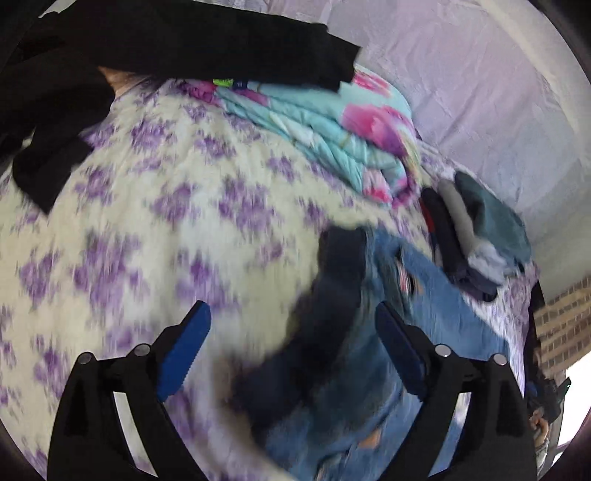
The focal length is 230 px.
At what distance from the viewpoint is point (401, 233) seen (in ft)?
1.086

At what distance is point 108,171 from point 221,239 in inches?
5.59

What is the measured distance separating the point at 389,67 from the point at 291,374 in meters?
0.712

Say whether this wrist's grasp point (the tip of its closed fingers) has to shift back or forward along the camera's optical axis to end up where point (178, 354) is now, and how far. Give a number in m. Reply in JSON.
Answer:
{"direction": "back", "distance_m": 0.058}

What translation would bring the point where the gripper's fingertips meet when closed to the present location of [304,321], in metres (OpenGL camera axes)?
(0.009, -0.024, -0.034)

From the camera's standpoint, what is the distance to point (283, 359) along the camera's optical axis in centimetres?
15.2

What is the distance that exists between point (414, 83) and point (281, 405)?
2.447 feet

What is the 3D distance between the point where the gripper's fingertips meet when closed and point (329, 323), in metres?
0.046

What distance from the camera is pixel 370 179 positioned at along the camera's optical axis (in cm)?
30.3

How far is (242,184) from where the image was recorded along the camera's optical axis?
23.3 cm

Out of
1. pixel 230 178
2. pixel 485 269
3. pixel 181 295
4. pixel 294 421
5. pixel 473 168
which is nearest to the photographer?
pixel 294 421

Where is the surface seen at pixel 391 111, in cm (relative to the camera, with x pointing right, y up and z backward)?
(18.3, 24.3, -33.9)

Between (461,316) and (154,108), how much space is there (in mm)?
591

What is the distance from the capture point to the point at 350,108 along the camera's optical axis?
0.898ft

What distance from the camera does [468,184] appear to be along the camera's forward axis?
0.349 metres

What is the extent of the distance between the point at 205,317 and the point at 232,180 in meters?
0.165

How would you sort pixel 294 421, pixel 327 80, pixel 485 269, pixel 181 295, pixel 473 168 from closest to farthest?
1. pixel 294 421
2. pixel 181 295
3. pixel 327 80
4. pixel 485 269
5. pixel 473 168

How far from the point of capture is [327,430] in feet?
0.379

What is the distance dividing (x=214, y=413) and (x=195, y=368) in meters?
0.036

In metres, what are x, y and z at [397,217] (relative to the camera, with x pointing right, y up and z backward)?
(0.175, 0.043, -0.350)

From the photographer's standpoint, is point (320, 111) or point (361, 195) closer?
point (320, 111)

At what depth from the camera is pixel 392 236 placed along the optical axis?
25.2cm

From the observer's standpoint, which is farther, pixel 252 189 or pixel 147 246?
pixel 252 189

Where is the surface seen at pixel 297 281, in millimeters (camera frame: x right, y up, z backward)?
(4, -35, -208)

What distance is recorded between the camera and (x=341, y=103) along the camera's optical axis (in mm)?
273

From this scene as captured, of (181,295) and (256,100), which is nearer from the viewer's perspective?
(181,295)

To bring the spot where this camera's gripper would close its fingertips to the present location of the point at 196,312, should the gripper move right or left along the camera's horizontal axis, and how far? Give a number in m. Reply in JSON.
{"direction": "left", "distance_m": 0.045}
